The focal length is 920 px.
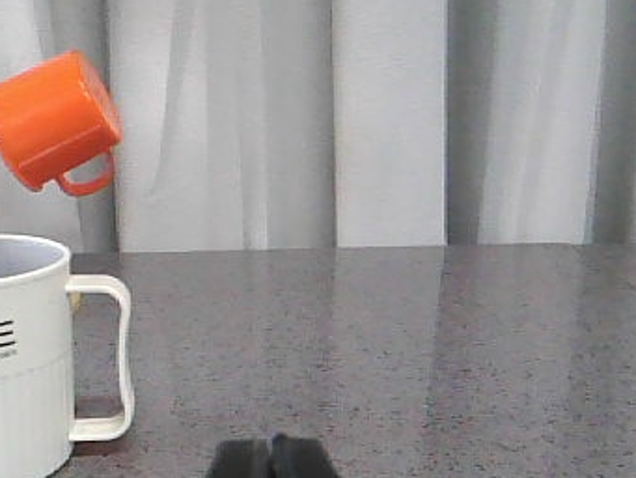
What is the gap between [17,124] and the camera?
1.818 feet

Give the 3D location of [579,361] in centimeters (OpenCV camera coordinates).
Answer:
(15.3, 7.2, 54.7)

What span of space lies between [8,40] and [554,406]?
0.475 metres

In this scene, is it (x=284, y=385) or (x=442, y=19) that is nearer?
(x=284, y=385)

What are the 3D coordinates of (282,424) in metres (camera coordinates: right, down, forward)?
(-0.018, 0.093, 0.454)

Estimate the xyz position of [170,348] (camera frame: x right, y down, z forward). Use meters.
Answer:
(-0.089, 0.066, 0.548)

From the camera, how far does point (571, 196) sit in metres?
0.792

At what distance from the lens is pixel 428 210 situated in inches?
30.47

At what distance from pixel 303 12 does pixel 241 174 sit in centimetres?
13.6

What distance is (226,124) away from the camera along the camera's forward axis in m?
0.739

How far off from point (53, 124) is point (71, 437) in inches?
8.83

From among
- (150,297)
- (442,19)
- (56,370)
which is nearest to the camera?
(56,370)

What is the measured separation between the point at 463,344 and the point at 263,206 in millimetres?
258

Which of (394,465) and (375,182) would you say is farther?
(375,182)

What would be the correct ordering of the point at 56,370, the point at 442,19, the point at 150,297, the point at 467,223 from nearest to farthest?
1. the point at 56,370
2. the point at 150,297
3. the point at 442,19
4. the point at 467,223

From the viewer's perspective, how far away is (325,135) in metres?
0.759

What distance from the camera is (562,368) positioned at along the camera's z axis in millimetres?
534

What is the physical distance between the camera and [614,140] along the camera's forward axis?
0.807 meters

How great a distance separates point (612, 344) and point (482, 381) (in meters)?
0.108

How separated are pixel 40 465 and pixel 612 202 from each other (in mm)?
590

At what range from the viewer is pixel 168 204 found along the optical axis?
75.1 cm

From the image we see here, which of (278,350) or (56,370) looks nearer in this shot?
(56,370)

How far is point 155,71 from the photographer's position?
72.0 centimetres
